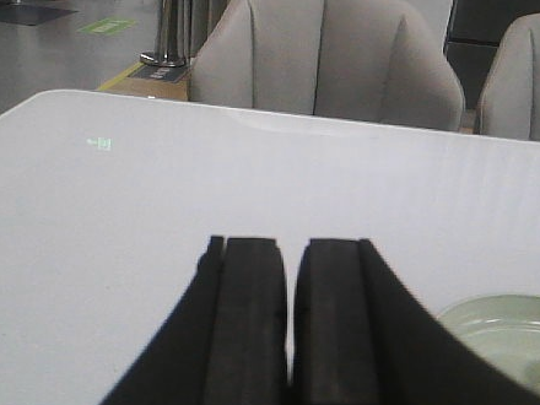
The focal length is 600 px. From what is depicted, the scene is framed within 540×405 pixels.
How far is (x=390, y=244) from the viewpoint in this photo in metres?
0.546

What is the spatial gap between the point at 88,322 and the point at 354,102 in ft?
2.592

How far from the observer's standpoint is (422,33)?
1.061 m

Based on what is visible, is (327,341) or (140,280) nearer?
(327,341)

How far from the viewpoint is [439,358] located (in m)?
0.078

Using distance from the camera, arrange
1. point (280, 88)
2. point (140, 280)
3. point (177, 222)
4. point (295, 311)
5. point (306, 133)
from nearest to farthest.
point (295, 311)
point (140, 280)
point (177, 222)
point (306, 133)
point (280, 88)

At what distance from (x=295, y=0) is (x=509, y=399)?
1090mm

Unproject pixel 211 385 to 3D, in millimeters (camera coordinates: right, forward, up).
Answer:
(-7, 78, -22)

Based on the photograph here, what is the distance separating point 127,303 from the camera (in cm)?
43.9

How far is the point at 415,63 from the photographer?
104.6 centimetres

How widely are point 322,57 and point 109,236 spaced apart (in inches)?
27.94

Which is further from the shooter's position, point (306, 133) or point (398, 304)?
point (306, 133)

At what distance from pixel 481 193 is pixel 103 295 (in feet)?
1.397

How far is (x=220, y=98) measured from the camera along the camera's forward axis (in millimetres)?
1027

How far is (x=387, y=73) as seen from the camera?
1.078 metres

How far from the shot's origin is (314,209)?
59.6 centimetres

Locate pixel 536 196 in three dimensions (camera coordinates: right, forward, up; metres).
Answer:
(0.301, 0.675, 0.006)

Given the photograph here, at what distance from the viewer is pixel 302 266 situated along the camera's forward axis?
0.111 m

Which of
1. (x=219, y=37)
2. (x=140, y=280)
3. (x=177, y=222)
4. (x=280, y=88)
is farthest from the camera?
(x=280, y=88)

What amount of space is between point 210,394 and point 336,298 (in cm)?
2.9

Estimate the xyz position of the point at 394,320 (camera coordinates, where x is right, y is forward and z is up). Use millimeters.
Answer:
(18, 87, -17)

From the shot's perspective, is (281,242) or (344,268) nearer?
(344,268)

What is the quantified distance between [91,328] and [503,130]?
858 mm
